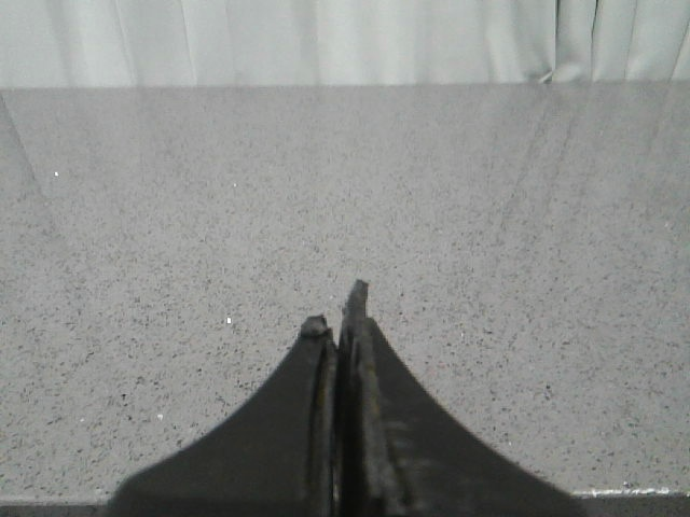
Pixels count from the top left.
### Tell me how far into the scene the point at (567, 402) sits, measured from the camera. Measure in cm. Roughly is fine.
29 cm

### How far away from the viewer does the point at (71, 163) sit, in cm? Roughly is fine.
57 cm

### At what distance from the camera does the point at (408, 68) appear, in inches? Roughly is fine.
31 in

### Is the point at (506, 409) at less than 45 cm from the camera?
Yes

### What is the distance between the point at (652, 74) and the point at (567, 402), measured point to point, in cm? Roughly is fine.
68 cm

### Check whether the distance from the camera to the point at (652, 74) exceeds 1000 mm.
No

